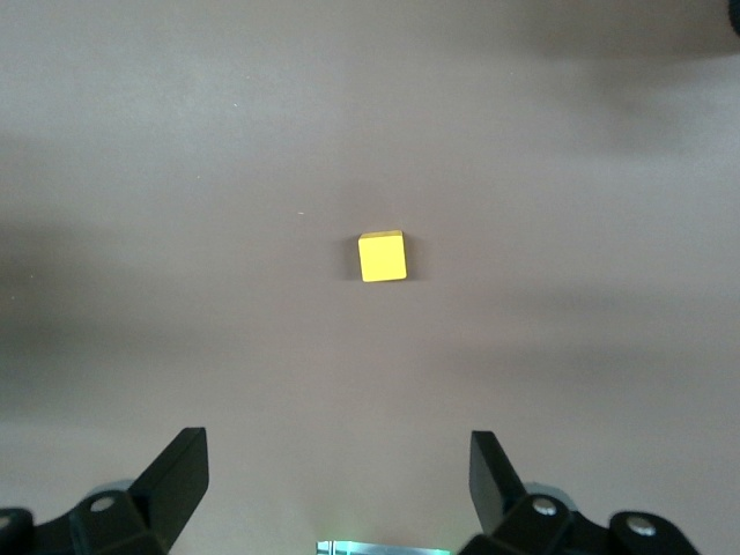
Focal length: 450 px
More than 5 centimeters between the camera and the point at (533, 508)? Yes
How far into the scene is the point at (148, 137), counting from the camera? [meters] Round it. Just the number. 0.53
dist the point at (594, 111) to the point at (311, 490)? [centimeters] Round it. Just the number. 61
